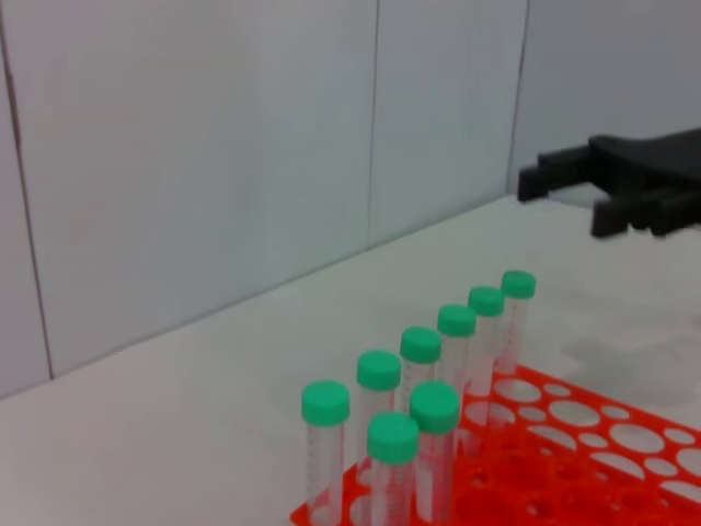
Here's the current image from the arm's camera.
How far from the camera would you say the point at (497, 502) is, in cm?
33 cm
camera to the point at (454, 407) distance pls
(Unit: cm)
27 cm
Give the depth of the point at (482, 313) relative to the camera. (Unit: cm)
39 cm
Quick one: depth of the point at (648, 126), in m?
0.93 m
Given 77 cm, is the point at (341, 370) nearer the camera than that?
yep
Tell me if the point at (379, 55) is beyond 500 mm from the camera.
yep
